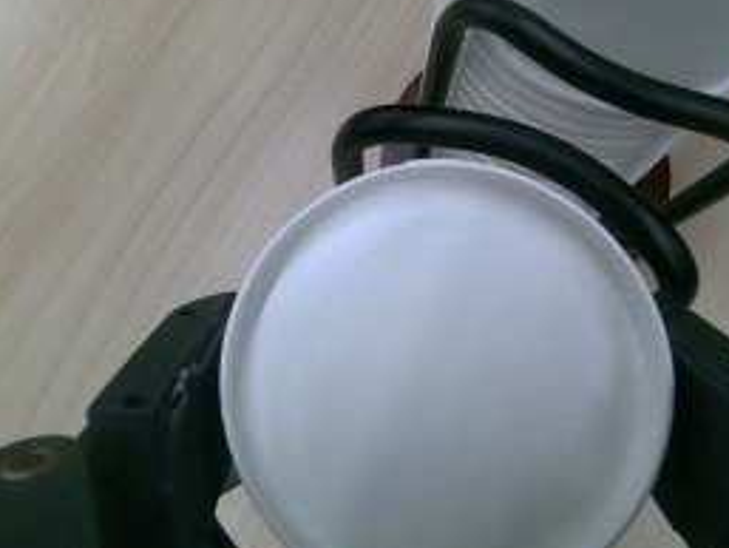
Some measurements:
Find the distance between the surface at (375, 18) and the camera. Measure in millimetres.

From the viewpoint of this photo, the surface at (375, 18) is 256 millimetres away.

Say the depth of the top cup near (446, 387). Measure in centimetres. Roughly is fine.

The estimated depth of the top cup near (446, 387) from the camera is 7 centimetres.

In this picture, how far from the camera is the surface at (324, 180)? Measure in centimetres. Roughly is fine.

The surface at (324, 180) appears at a camera distance of 24 centimetres.

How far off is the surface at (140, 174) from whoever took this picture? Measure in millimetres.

In this image, the depth of the surface at (140, 174) is roughly 239 millimetres.

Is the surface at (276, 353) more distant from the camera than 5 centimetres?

yes

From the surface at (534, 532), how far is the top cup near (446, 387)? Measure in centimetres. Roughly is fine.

The surface at (534, 532) and the top cup near (446, 387) sit about 2 centimetres from each other.

